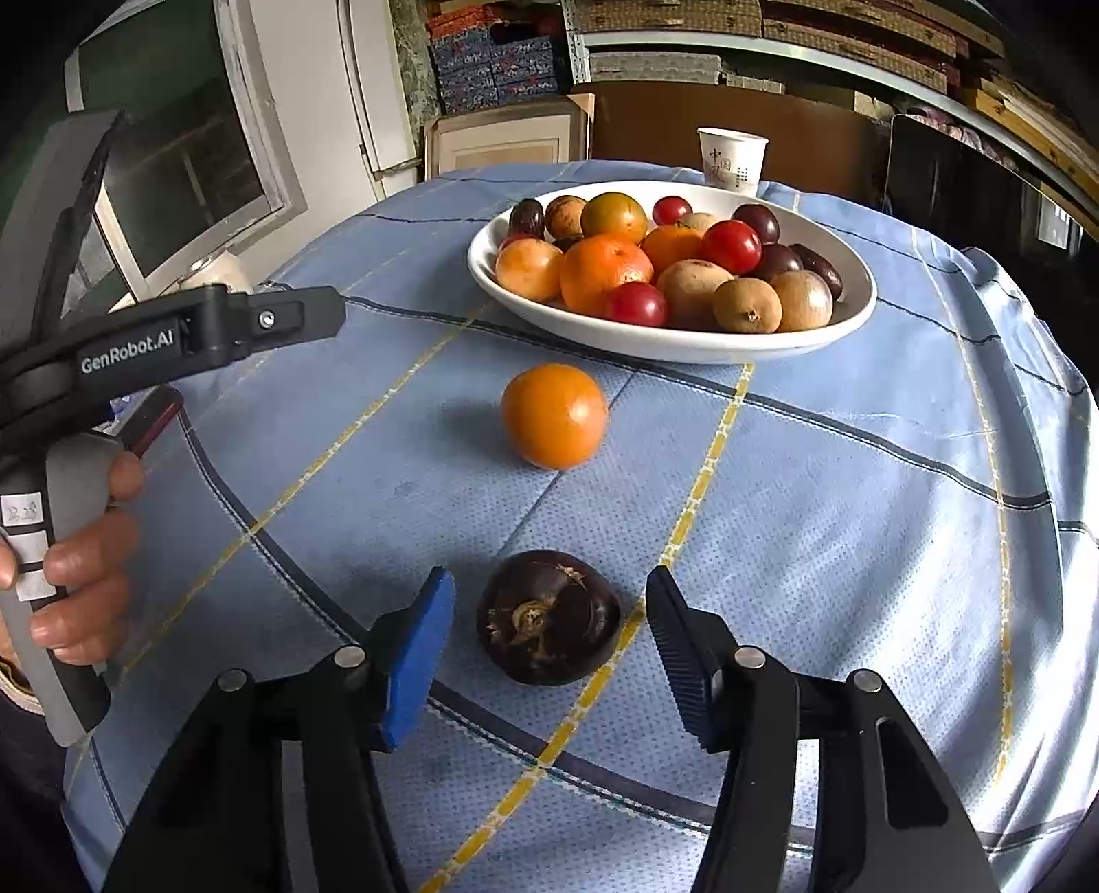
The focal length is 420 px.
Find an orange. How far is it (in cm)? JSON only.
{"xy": [555, 407], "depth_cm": 14.0}
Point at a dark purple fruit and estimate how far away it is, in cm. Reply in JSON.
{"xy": [547, 612], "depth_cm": 10.9}
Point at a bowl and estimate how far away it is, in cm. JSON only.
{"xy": [719, 348], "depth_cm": 15.2}
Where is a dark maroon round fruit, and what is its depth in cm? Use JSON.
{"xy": [761, 218], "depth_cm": 23.7}
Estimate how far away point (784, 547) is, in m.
0.133
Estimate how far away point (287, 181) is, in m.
0.928
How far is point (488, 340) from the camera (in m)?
0.227
